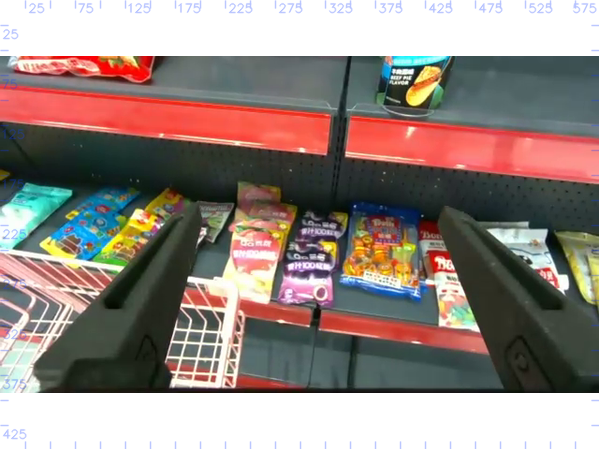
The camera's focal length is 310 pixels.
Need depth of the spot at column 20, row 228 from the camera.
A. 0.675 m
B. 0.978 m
A
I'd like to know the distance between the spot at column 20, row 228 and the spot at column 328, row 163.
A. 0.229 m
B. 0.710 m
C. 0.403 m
B
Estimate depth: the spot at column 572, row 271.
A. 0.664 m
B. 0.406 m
A
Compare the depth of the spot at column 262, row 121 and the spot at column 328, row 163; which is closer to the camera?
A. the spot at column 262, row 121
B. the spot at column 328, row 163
A
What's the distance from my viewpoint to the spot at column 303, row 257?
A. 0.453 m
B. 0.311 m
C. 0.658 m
C
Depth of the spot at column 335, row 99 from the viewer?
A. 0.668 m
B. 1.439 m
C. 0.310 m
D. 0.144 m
C
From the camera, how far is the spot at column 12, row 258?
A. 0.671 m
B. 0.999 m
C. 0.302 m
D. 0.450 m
D
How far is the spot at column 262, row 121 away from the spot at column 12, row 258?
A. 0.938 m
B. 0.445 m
B
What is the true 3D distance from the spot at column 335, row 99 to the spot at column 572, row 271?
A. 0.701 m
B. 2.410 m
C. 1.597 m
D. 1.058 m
A
